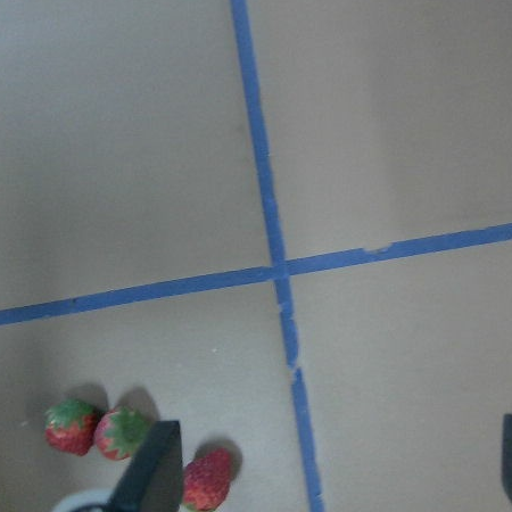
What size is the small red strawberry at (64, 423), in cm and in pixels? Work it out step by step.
True size: about 3.0 cm
Edge pixels: (46, 418), (93, 432)
Size in the image = sqrt((93 - 46)^2 + (432 - 418)^2) = 49 px
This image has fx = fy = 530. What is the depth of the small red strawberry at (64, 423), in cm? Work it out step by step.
Depth = focal length * true size / size in the image = 530 * 3.0 / 49 = 32.4 cm
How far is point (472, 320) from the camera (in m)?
0.325
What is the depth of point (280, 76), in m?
0.324
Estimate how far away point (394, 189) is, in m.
0.323
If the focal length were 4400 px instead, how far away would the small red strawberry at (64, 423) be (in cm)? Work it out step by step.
Depth = focal length * true size / size in the image = 4400 * 3.0 / 49 = 269.4 cm
